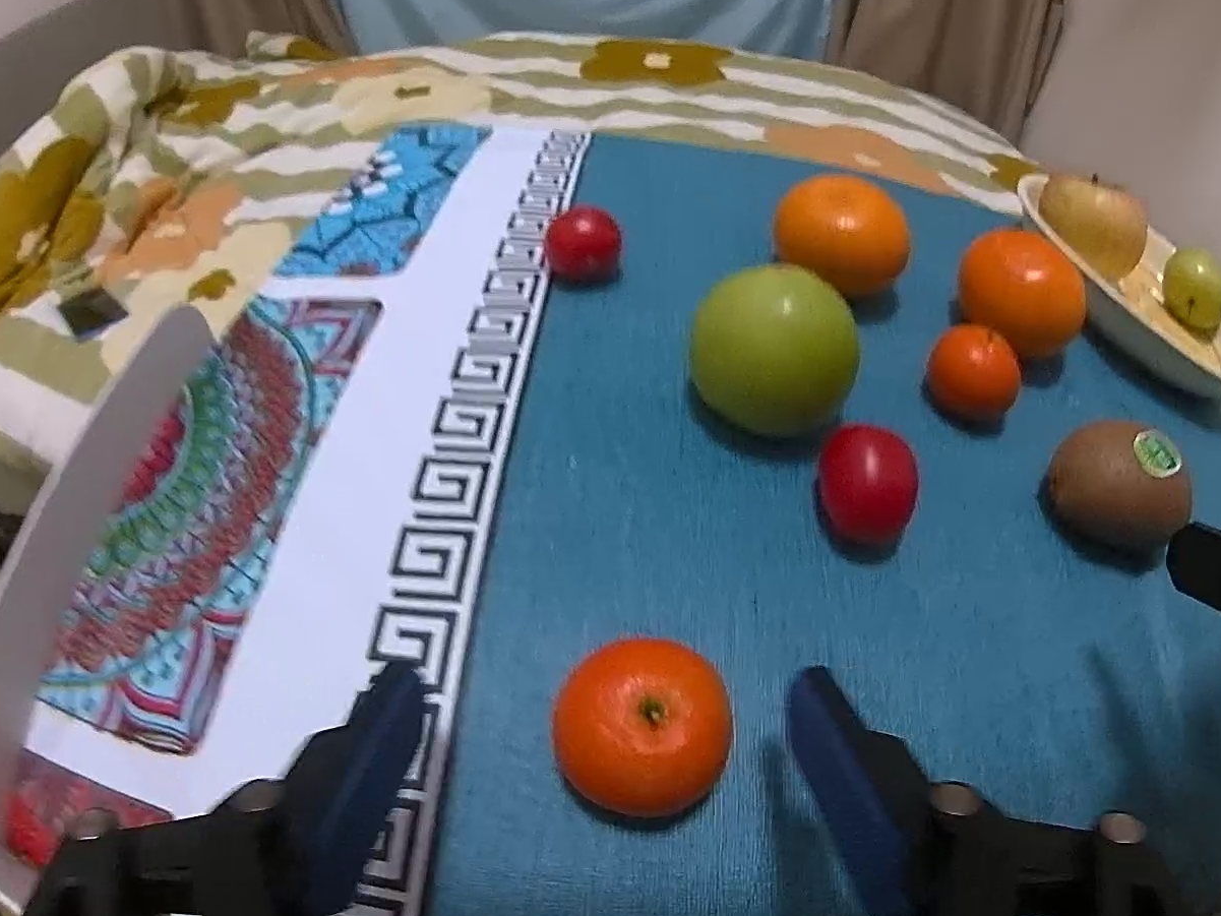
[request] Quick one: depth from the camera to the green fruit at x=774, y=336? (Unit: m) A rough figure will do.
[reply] 0.17 m
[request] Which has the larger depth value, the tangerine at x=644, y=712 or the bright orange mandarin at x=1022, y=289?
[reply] The bright orange mandarin
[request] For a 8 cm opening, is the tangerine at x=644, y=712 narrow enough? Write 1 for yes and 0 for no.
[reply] 1
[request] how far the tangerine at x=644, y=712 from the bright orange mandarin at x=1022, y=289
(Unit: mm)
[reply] 221 mm
